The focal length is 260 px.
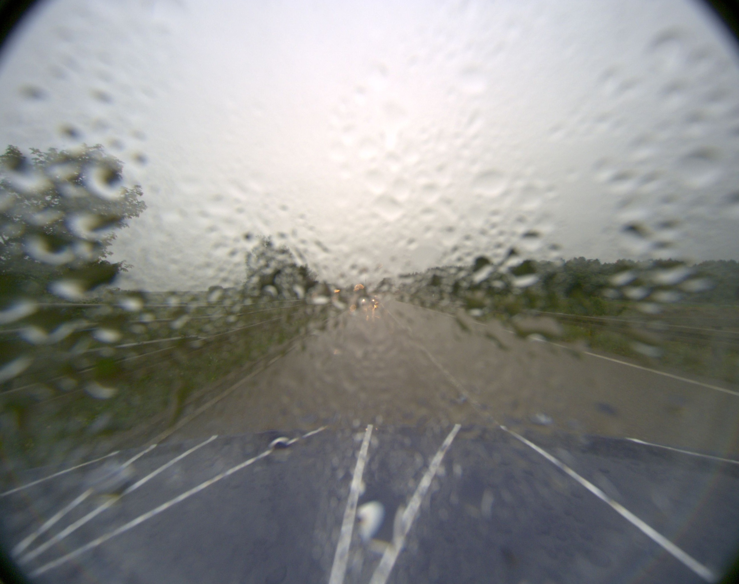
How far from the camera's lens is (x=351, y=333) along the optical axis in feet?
36.3

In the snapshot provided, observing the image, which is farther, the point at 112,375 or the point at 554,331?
the point at 554,331

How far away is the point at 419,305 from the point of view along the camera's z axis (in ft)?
100

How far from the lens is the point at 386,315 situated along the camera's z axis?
1935cm

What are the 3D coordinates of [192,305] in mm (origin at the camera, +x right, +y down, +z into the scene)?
(-7022, 425, 10200)

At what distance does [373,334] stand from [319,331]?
2758mm

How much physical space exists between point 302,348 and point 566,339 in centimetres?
816

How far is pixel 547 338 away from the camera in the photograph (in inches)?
335

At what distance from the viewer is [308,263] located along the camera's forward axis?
35.4 metres

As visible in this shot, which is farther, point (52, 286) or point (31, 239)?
point (31, 239)

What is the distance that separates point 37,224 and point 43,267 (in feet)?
4.31

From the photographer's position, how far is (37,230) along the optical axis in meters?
8.11

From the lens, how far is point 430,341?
28.4 feet

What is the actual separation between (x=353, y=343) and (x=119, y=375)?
6.00m

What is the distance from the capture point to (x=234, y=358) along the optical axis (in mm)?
6179

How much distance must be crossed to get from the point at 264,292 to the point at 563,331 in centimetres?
2307

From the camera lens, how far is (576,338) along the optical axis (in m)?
7.93

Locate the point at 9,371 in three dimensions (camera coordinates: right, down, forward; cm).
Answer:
(-688, 146, 494)

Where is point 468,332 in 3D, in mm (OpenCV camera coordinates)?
(3862, 1507, 10268)

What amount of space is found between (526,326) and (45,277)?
16505mm

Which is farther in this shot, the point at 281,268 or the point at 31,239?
the point at 281,268

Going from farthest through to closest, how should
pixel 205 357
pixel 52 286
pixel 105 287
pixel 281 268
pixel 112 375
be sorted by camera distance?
pixel 281 268 → pixel 105 287 → pixel 52 286 → pixel 205 357 → pixel 112 375

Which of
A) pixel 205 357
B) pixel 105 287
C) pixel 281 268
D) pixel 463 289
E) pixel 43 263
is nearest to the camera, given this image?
pixel 205 357
